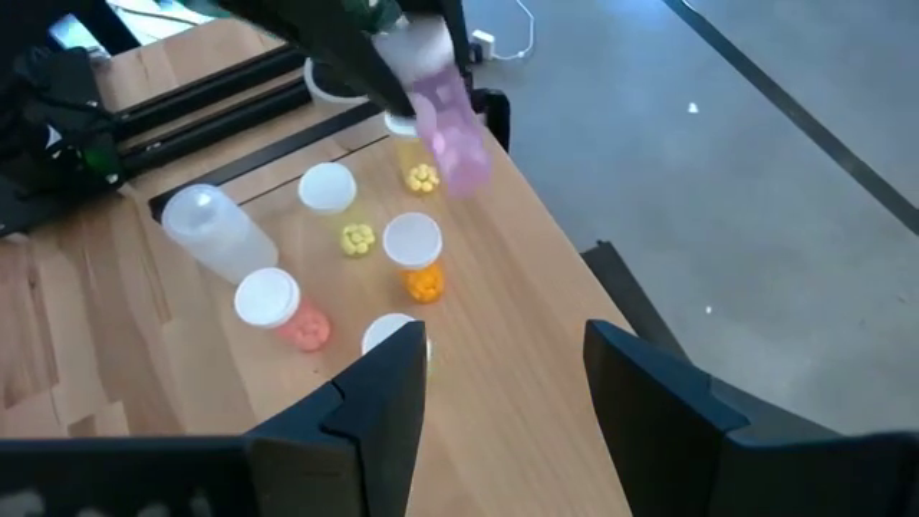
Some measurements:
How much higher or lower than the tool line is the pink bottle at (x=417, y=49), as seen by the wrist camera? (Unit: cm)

Up by 6.8 cm.

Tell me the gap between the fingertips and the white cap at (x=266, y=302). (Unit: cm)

13.1 cm.

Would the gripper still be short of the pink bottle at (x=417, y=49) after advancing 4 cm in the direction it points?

Yes.

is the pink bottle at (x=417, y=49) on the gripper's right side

No.

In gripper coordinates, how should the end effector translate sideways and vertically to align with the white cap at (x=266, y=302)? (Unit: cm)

Left by 9.7 cm, down by 3.1 cm.

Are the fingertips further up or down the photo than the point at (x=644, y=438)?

Up.

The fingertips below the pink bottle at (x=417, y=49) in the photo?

Yes.

